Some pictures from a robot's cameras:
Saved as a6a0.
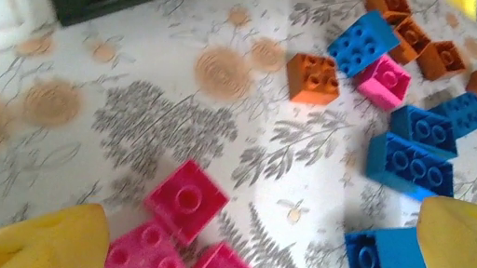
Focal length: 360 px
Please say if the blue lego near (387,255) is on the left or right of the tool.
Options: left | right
right
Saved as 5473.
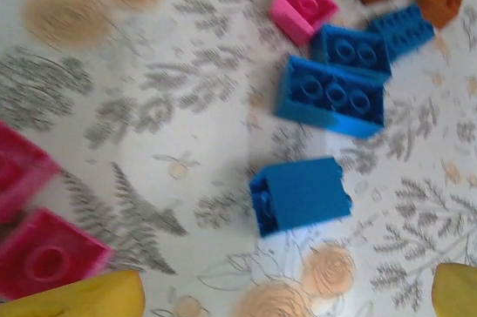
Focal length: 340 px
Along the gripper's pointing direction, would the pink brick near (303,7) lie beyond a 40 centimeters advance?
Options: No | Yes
No
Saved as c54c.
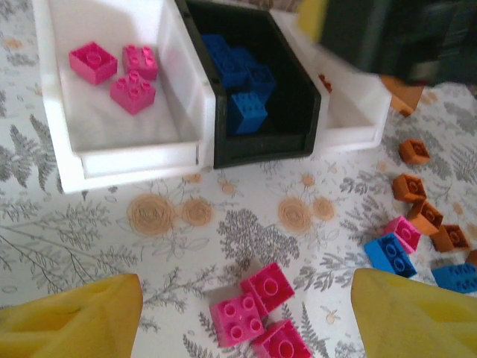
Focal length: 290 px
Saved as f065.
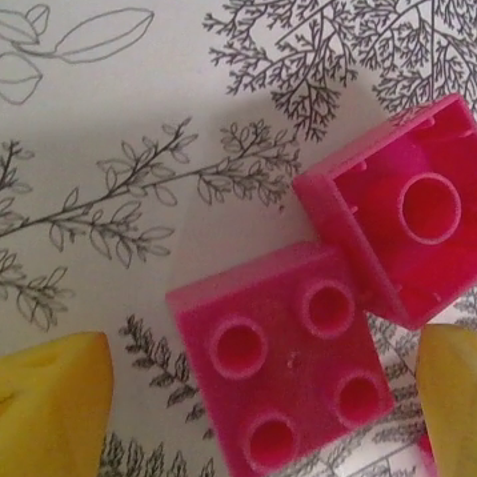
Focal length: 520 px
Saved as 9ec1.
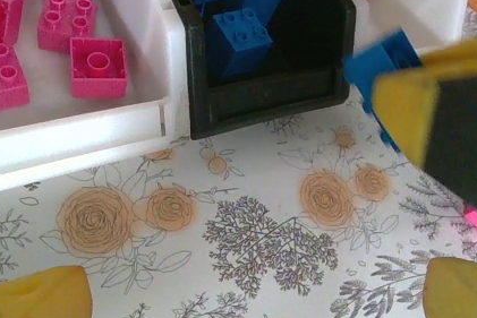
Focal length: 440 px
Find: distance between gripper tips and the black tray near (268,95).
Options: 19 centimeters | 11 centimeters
19 centimeters
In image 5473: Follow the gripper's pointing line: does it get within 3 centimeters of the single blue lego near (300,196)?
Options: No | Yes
Yes
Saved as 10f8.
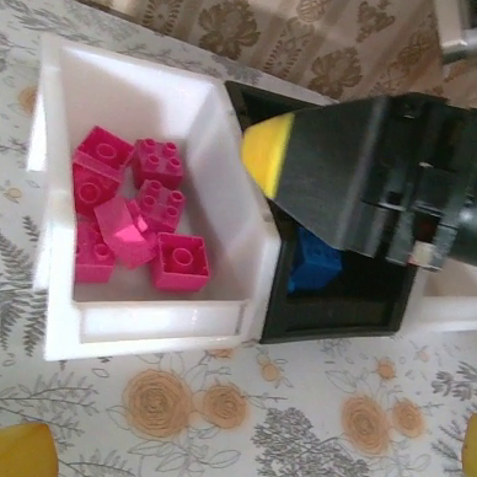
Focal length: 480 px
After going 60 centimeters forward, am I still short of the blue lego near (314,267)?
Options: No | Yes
No
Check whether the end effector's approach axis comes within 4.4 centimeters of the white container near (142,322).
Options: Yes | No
No
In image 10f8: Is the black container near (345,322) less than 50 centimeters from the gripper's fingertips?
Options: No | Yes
Yes
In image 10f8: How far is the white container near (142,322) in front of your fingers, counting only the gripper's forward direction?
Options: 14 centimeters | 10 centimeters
14 centimeters
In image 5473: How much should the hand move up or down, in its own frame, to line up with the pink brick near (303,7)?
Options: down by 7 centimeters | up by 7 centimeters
up by 7 centimeters
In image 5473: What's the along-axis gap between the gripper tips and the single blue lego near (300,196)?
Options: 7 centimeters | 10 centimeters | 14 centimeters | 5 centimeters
7 centimeters
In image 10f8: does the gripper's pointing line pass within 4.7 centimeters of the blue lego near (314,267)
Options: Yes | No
No
